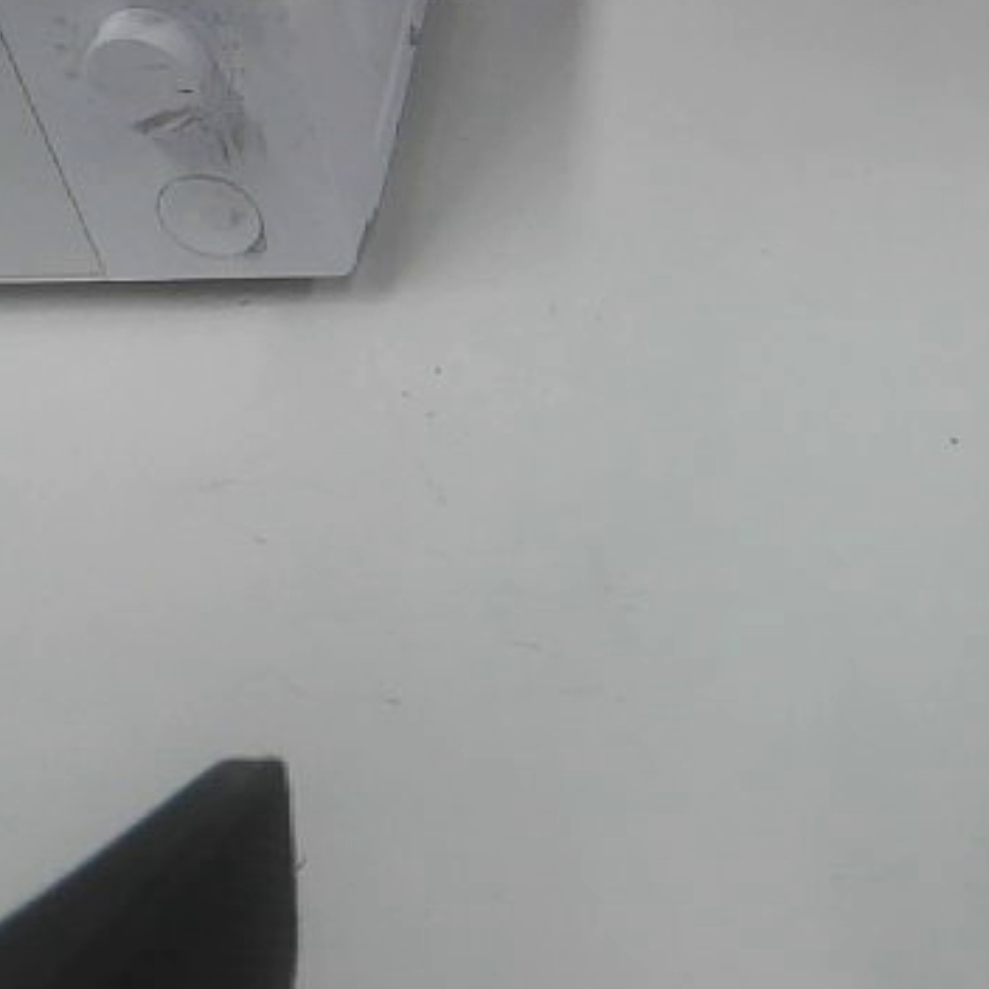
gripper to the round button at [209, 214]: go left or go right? My answer: left.
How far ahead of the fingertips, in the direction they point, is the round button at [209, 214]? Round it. 0.41 m from the fingertips.
